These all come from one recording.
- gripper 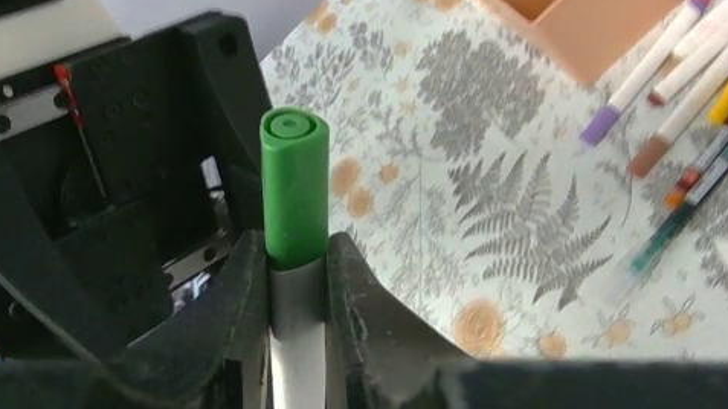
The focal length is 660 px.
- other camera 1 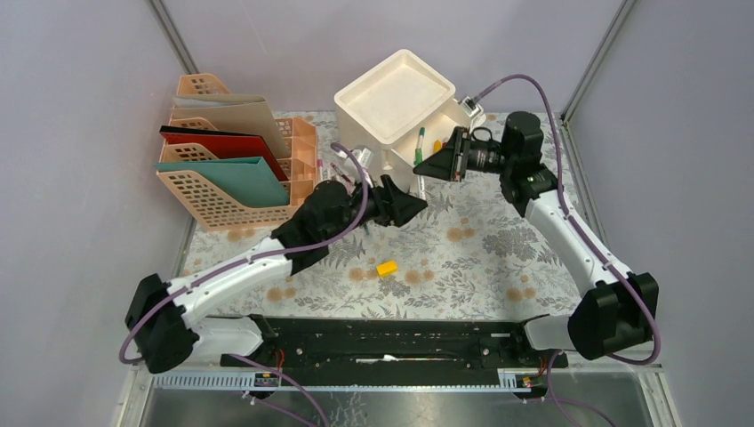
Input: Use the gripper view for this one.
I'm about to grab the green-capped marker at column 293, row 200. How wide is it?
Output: 1.2 centimetres
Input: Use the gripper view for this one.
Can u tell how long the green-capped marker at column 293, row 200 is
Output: 3.1 centimetres
